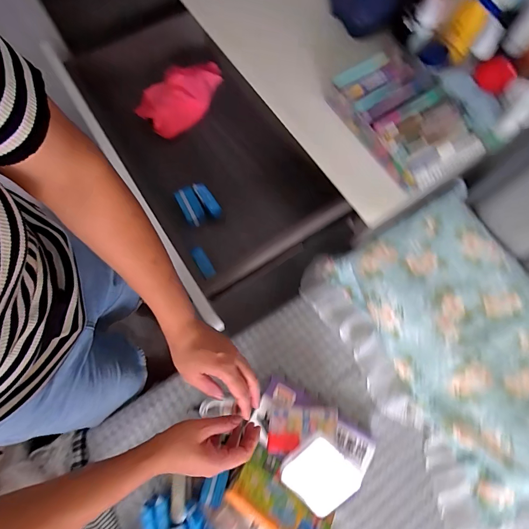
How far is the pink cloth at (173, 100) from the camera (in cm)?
76.9
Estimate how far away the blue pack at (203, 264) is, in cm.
62.9
